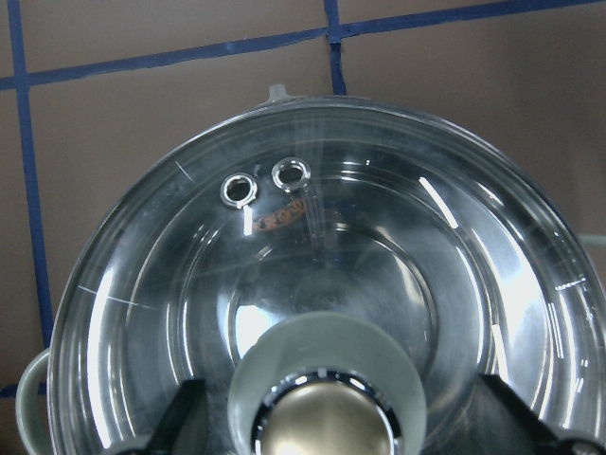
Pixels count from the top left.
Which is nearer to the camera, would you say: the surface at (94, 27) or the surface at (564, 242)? The surface at (564, 242).
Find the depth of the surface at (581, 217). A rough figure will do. 308 mm.
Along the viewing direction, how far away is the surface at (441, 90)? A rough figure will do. 315 mm.
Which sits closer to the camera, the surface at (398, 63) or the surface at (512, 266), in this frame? The surface at (512, 266).
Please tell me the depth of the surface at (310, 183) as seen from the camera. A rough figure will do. 228 mm.
